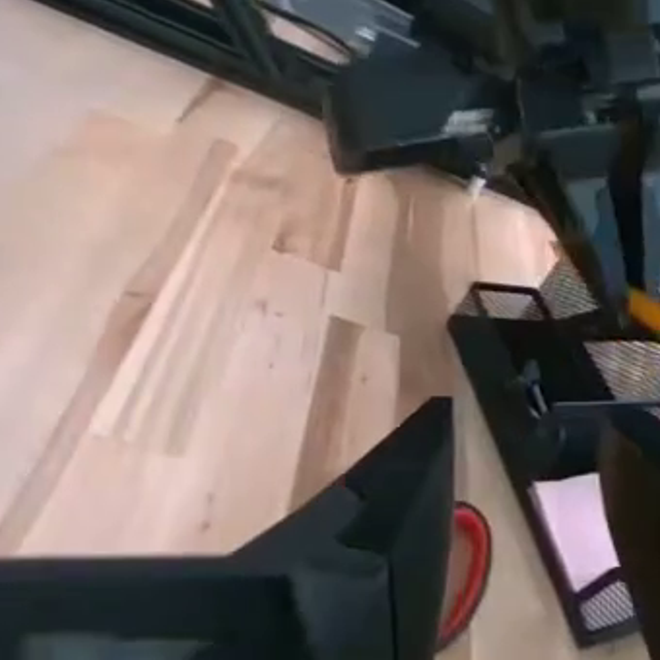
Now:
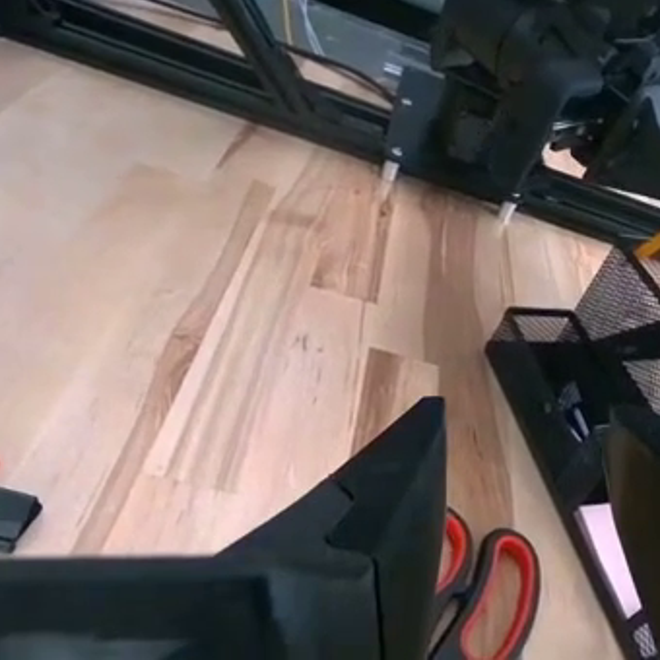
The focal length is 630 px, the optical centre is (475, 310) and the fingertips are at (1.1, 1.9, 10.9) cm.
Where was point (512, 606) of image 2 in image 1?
[463, 578]
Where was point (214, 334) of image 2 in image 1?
[169, 294]
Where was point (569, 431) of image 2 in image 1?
[528, 408]
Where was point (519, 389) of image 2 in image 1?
[479, 363]
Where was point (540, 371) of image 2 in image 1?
[502, 347]
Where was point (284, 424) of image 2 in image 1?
[239, 388]
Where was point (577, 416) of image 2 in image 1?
[536, 393]
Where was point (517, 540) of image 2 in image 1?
[471, 513]
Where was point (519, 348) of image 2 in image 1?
[482, 323]
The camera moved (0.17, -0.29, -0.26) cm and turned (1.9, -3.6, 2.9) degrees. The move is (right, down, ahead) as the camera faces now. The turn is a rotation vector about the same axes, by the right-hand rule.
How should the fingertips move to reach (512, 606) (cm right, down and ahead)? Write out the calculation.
Match in image 1: (463, 578)
Lens distortion: small
Without the rotation = (463, 578) rotated by (-1.9, 3.6, -2.9) degrees = (517, 603)
Disparity in x = 517 - 512 = 5 px, too small to triangulate
Depth: about 28.0 cm
Right of the camera = (x - centre x) * depth / focal length = (512 - 475) * 28.0 / 630 = 1.6 cm
Down from the camera = (y - centre y) * depth / focal length = (606 - 310) * 28.0 / 630 = 13.2 cm
Offset = (right, down, depth) - fingertips = (1.6, 13.2, 28.0) - (1.1, 1.9, 10.9) = (0.5, 11.3, 17.1) cm
If I closed now, would that point be between the fingertips? no
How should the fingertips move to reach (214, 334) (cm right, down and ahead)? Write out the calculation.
Match in image 1: (169, 294)
Lens distortion: small
Without the rotation = (169, 294) rotated by (-1.9, 3.6, -2.9) degrees = (217, 329)
Disparity in y = 329 - 334 = -5 px, too small to triangulate
Depth: about 33.1 cm
Right of the camera = (x - centre x) * depth / focal length = (214 - 475) * 33.1 / 630 = -13.7 cm
Down from the camera = (y - centre y) * depth / focal length = (334 - 310) * 33.1 / 630 = 1.3 cm
Offset = (right, down, depth) - fingertips = (-13.7, 1.3, 33.1) - (1.1, 1.9, 10.9) = (-14.8, -0.6, 22.2) cm
If I closed now, would that point be between the fingertips? no
